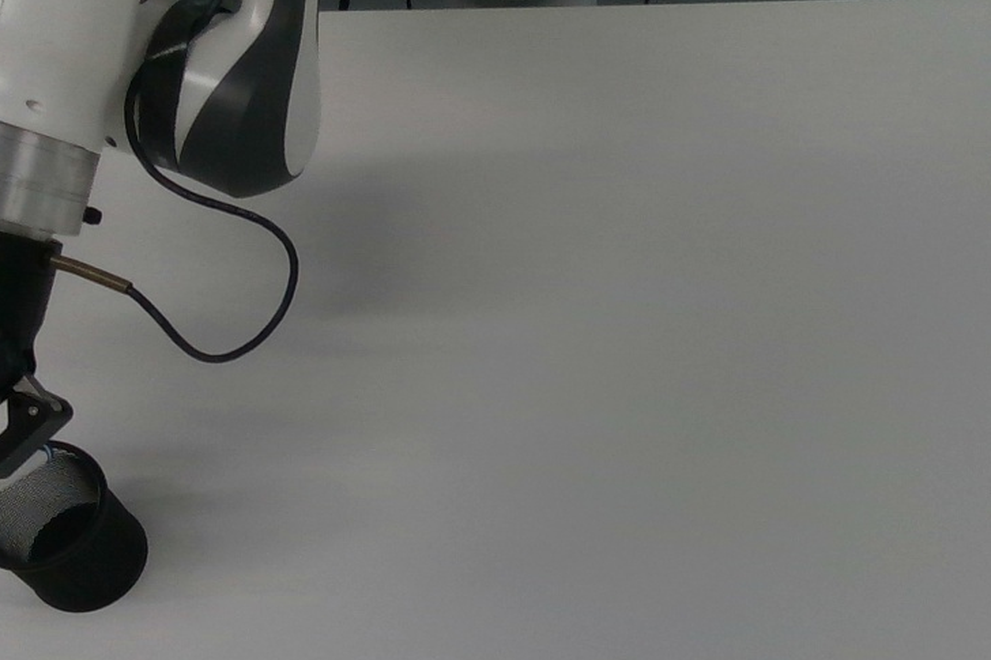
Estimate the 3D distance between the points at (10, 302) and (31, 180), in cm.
6.5
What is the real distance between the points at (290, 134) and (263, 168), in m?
0.03
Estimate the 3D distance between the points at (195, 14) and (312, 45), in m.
0.07
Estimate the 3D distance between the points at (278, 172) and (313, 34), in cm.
8.3
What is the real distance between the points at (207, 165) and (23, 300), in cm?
13.4
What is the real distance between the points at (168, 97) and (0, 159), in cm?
11.0
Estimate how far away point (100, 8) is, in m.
0.61
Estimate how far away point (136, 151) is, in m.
0.72
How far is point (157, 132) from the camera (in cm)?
69.4
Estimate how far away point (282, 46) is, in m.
0.69
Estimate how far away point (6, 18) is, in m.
0.59
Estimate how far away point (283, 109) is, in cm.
69.5
